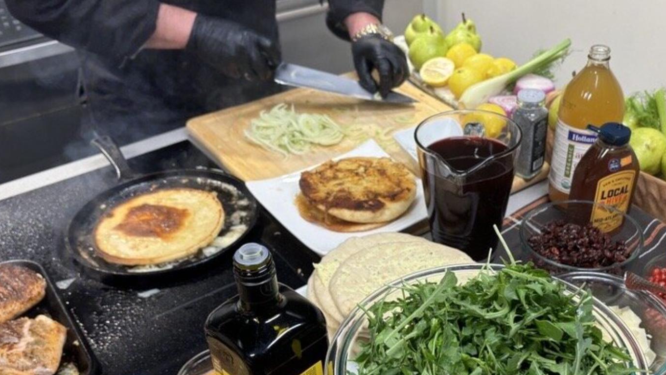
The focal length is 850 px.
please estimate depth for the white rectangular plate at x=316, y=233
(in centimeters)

Approx. 117.7 centimeters.

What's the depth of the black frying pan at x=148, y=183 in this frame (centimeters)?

Approx. 129.2 centimeters.

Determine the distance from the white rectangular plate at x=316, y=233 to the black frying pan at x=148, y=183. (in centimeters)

Approx. 30.5 centimeters.

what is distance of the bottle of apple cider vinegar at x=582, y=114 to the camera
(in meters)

Approx. 1.166 meters.

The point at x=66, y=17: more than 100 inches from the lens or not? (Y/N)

N.

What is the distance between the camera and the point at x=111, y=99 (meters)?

Approx. 1.602 meters.

